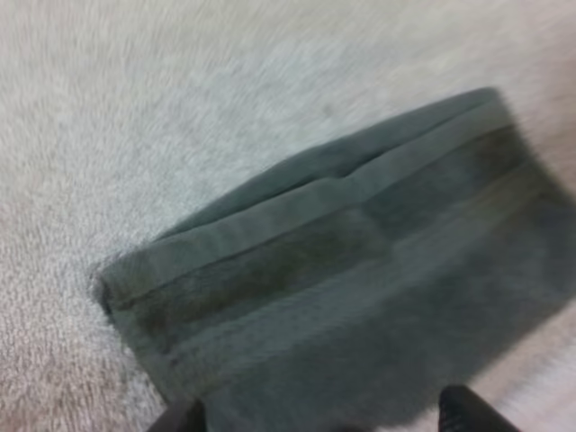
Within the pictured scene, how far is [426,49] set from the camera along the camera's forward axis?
336 millimetres

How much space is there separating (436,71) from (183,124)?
16.5 centimetres

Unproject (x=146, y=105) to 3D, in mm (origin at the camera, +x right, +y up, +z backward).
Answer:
(-69, 54, -248)

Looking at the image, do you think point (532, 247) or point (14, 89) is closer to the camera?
point (14, 89)

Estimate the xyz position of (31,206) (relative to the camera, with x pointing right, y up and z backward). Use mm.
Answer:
(-105, 7, -218)

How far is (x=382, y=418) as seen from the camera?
21.8cm

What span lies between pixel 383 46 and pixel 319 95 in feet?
0.197

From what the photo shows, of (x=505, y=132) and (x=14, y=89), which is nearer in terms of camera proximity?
(x=14, y=89)

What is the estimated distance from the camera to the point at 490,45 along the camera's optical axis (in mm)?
363

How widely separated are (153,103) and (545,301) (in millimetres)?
239

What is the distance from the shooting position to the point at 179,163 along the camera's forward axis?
0.248 meters

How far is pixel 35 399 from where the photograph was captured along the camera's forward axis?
203 mm

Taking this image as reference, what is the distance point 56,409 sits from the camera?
205 millimetres

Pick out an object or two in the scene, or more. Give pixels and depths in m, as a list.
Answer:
- mat [135,108]: 0.246 m
- folded towel [361,296]: 0.240 m

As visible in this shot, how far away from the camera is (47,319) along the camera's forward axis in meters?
0.210

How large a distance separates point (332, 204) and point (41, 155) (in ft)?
0.429

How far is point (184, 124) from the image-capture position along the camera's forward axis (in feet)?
0.833
